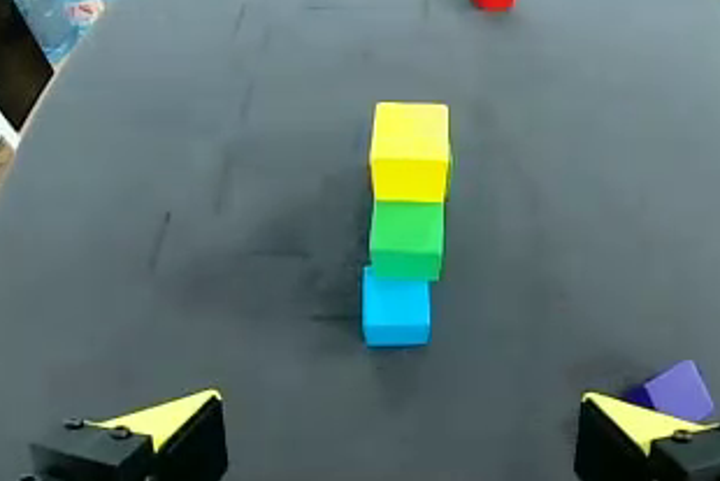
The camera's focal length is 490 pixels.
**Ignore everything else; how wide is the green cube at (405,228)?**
Around 3.0 cm.

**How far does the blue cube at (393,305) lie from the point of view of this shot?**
Around 21.9 cm.

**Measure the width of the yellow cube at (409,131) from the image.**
Around 3.1 cm.

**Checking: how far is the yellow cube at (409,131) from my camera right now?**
Around 19.6 cm.

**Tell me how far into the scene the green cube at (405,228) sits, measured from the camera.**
Around 20.5 cm.

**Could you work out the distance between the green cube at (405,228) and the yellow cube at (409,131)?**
Around 4.1 cm.

